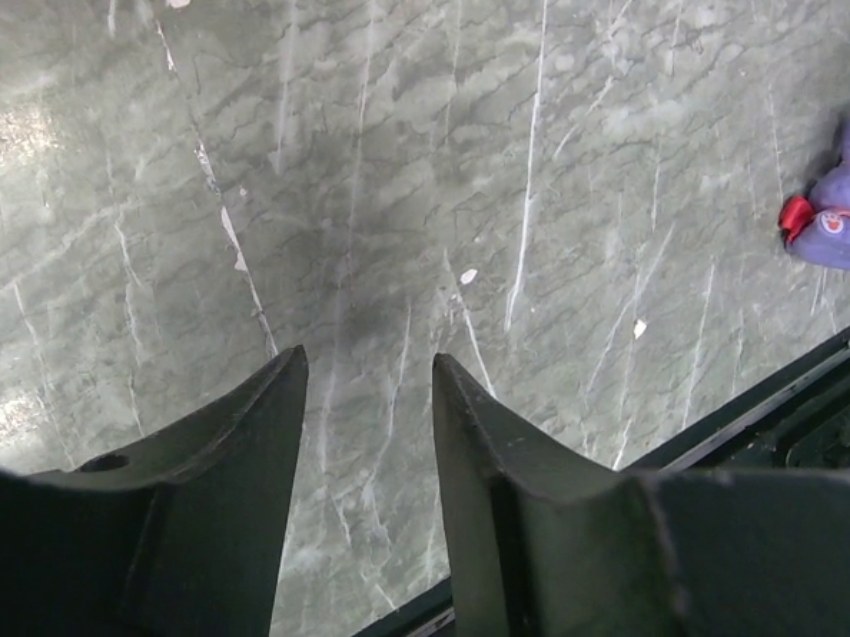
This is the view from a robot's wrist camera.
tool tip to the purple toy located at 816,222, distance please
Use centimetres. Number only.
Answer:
28.2
